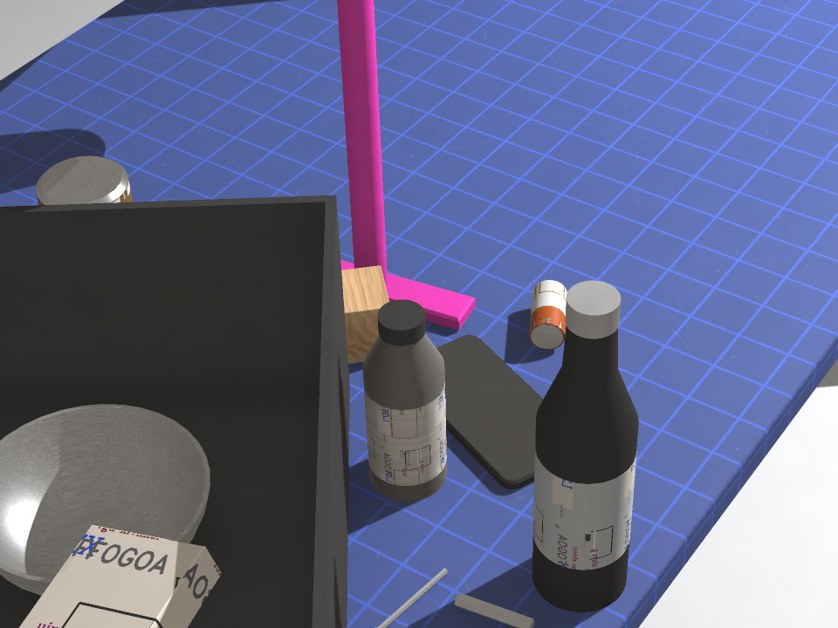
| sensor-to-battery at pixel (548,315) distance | 1255 millimeters |
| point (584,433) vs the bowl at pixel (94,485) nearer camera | point (584,433) |
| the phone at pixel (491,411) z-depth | 1206 millimeters |
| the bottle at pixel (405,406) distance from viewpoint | 1097 millimeters |
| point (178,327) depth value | 1194 millimeters |
